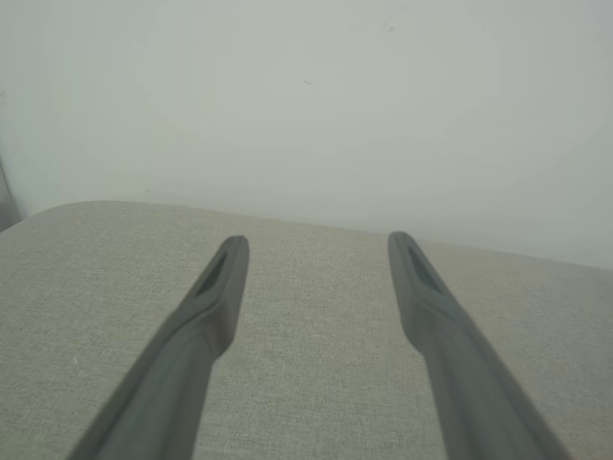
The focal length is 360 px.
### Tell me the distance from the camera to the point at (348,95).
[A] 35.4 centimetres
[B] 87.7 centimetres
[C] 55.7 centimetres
C

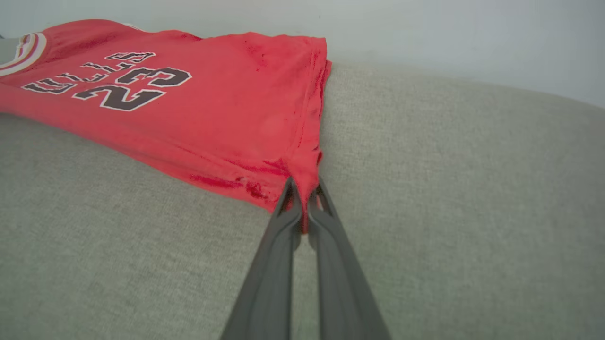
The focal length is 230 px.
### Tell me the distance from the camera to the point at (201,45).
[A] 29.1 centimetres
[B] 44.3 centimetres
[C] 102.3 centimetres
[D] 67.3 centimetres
A

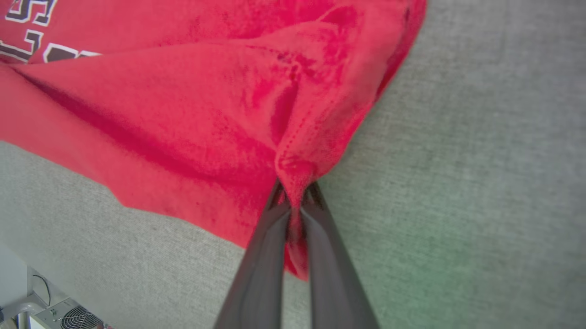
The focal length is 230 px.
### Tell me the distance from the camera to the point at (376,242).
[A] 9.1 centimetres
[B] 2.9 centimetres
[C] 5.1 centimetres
A

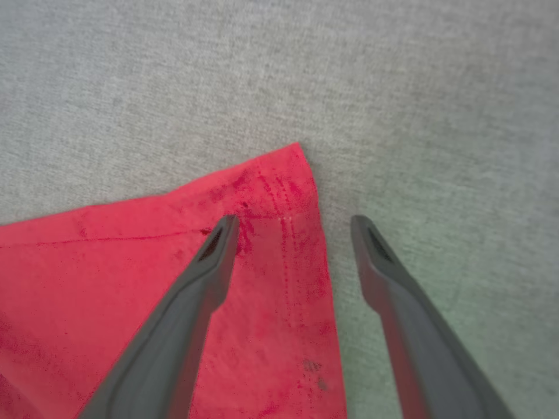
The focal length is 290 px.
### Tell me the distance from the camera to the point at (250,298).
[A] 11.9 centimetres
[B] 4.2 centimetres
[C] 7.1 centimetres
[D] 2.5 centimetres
A

